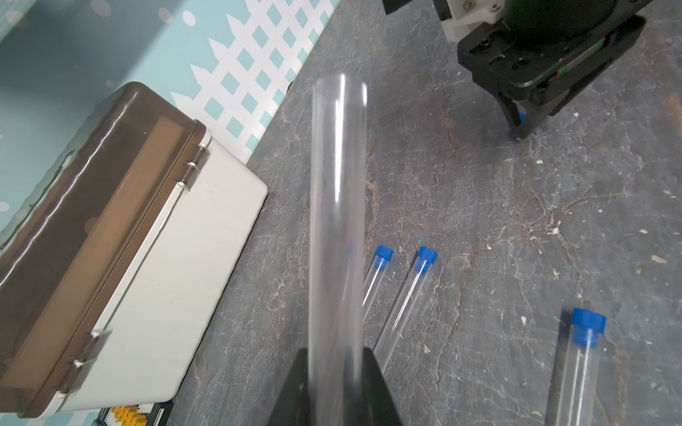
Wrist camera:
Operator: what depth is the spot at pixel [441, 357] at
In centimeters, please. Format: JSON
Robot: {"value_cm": 21.6}
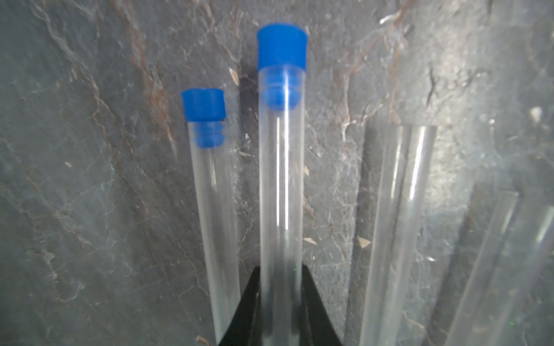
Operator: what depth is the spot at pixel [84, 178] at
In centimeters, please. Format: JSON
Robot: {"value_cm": 10.4}
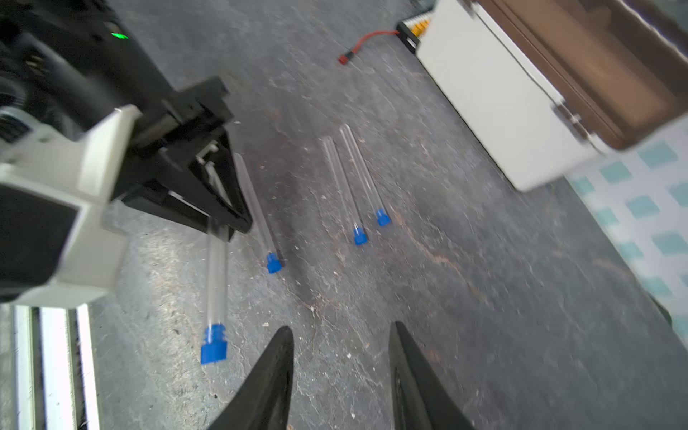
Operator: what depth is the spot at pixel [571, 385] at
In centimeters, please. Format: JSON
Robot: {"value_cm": 31.3}
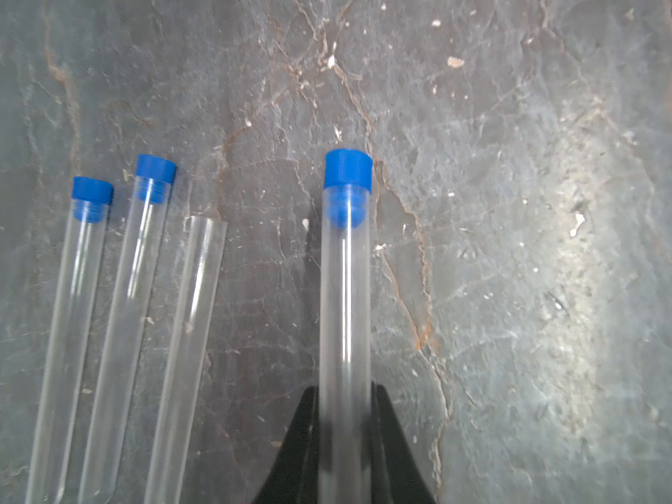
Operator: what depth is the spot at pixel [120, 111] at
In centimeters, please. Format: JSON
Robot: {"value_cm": 16.3}
